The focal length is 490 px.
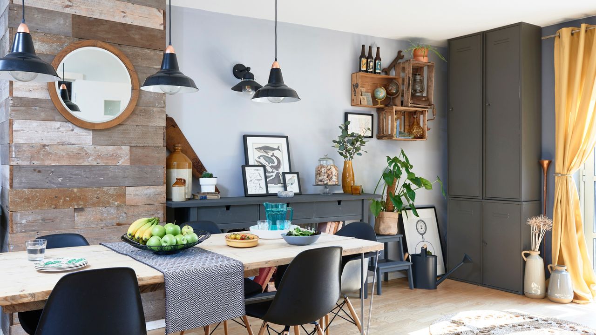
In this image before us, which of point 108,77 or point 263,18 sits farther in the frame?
point 263,18

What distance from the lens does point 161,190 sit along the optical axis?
12.0 ft

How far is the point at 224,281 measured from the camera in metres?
2.12

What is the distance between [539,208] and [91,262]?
4203 millimetres

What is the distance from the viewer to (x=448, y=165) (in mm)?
5336

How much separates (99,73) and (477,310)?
351 cm

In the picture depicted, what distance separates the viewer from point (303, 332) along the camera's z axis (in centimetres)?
354

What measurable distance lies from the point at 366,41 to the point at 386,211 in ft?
5.79

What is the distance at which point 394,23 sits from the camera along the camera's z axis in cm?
462

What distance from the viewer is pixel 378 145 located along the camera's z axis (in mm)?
5156

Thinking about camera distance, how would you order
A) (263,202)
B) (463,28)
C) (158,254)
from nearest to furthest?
(158,254) → (263,202) → (463,28)

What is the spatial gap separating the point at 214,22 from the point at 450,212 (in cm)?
314

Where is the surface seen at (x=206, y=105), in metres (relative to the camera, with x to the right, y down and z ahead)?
(-0.78, -0.53, 4.18)

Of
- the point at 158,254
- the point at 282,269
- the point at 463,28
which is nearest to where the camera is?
the point at 158,254

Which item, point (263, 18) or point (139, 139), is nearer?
point (139, 139)

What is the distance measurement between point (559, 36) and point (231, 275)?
4.01m

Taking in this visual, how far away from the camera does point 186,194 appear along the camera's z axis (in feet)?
12.4

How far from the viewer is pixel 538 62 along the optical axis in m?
4.78

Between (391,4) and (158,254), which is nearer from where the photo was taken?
(158,254)

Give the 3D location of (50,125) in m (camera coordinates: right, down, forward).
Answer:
(-1.64, -0.28, 3.23)

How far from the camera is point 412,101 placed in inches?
201

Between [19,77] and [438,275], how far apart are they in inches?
176

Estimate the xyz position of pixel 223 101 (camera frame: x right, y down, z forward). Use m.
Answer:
(-0.65, -0.58, 4.26)
